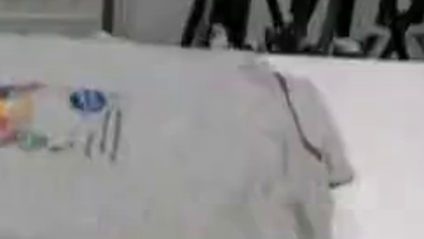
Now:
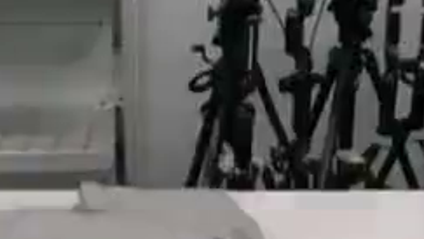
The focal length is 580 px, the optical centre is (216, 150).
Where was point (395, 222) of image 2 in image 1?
[408, 89]
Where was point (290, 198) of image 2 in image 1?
[296, 62]
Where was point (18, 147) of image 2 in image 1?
out of view
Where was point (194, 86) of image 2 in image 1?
out of view
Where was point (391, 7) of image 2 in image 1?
out of view
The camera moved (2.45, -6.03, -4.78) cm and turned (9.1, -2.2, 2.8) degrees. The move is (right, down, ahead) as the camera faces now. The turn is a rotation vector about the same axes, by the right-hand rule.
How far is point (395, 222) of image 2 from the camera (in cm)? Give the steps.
In image 1: (408, 89)
Lens distortion: small
Without the rotation = (408, 89) rotated by (-9.1, 2.2, -2.8) degrees = (431, 171)
Shift in y = 171 - 222 = -51 px
Pixels from centre = 171 - 150 = 21 px
Depth = (focal length * move down - pixels from centre * move ahead) / shift = (580 * (-6.03) - 21 * (-4.78)) / (-51) = (-3497.4 - (-100.38)) / (-51) = -3397.02 / (-51) = 66.6 cm
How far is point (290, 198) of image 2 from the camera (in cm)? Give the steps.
In image 1: (296, 62)
Lens distortion: small
Without the rotation = (296, 62) rotated by (-9.1, 2.2, -2.8) degrees = (316, 150)
Shift in y = 150 - 198 = -48 px
Pixels from centre = 150 - 150 = 0 px
Depth = (focal length * move down - pixels from centre * move ahead) / shift = (580 * (-6.03) - 0 * (-4.78)) / (-48) = (-3497.4 - 0) / (-48) = -3497.4 / (-48) = 72.9 cm
